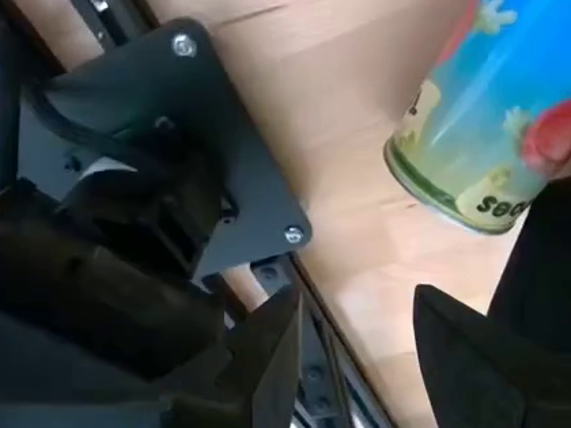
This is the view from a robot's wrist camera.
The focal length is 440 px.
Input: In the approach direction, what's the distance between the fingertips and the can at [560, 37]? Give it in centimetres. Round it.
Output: Close to 6 centimetres.
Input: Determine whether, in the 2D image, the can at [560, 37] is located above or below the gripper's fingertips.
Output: In the 2D image, the can at [560, 37] is above the gripper's fingertips.
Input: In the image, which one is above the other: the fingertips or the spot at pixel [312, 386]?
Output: The fingertips appear above the spot at pixel [312, 386] in the image.
